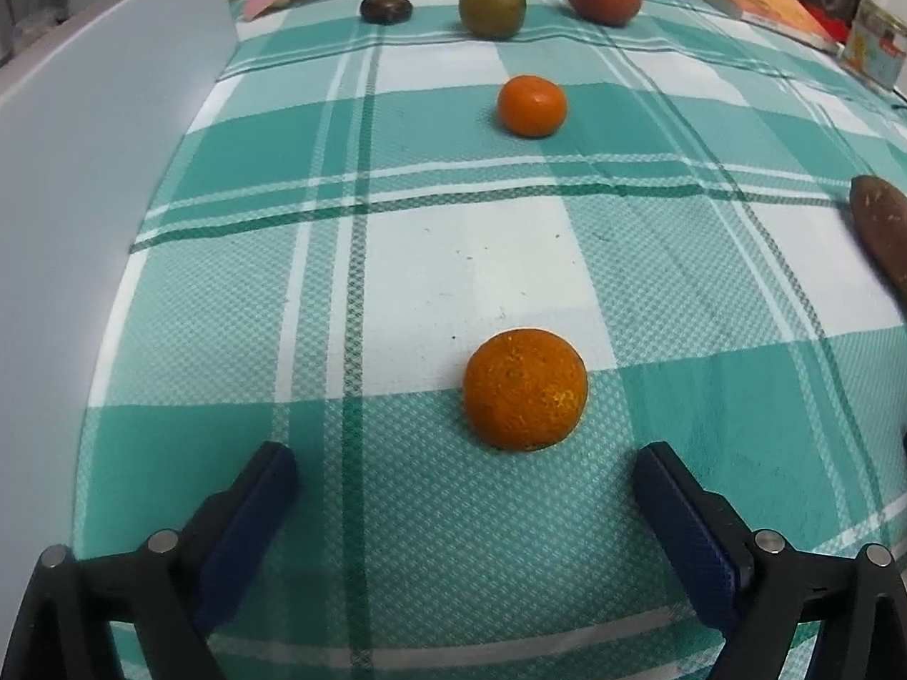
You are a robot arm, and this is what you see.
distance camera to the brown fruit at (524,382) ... 4 inches
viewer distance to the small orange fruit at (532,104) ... 7 inches
